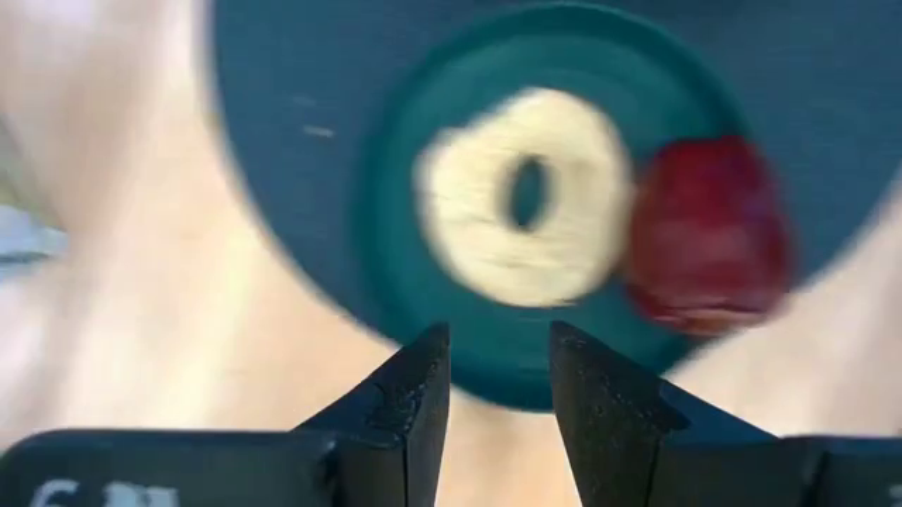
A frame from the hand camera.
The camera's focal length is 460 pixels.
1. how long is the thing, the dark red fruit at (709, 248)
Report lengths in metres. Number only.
0.081
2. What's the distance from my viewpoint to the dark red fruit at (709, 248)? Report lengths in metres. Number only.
0.172
